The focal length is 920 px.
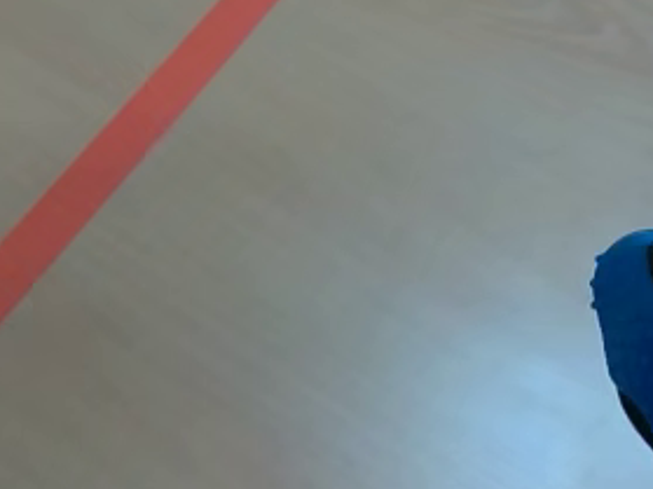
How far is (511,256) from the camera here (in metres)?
0.344

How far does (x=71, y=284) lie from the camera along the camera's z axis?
318mm

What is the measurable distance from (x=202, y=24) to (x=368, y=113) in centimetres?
7.8

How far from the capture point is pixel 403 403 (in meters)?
0.315

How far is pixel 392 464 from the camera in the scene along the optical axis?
0.305m

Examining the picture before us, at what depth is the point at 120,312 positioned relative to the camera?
1.035ft

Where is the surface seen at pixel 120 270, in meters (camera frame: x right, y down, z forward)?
(-0.073, 0.009, 0.322)

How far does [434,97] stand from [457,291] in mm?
85

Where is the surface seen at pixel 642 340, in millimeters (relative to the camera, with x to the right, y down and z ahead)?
(35, 11, 102)

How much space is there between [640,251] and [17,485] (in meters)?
0.238

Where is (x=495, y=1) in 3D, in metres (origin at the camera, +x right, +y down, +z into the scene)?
(0.073, -0.105, 0.397)

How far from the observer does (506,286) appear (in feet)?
1.110

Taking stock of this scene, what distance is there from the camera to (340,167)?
1.153 ft

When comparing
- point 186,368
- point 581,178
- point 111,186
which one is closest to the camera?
point 186,368

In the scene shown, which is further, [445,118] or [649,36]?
[649,36]

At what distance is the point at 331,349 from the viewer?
12.57 inches

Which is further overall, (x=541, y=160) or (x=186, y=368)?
(x=541, y=160)

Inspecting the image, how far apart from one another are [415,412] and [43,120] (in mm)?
176

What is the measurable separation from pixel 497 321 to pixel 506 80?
10.7cm

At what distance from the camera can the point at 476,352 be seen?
0.326 meters

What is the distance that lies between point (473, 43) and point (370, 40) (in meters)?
0.044

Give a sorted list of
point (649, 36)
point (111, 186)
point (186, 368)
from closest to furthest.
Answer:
point (186, 368), point (111, 186), point (649, 36)
